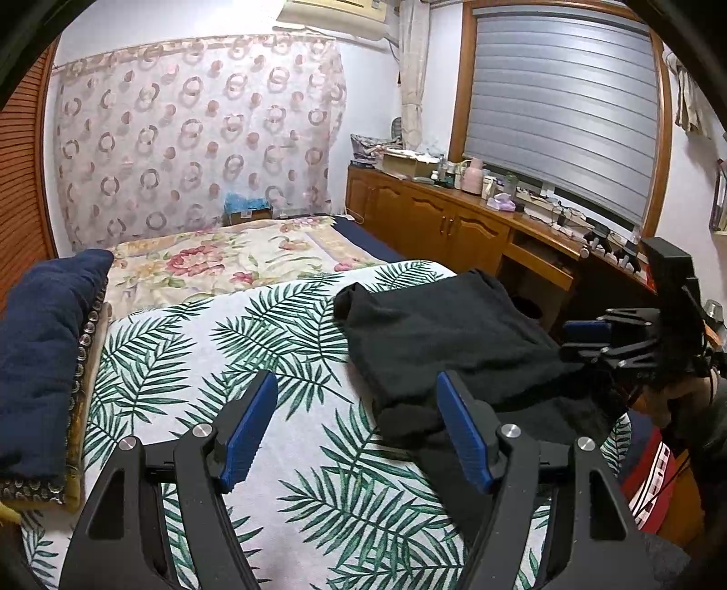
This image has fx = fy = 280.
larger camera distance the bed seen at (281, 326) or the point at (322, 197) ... point at (322, 197)
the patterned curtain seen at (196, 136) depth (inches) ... 53.3
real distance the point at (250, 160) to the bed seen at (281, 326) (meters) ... 1.809
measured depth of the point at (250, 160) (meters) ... 1.654
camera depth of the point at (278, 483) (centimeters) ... 17.3
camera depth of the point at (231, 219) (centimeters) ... 161.0
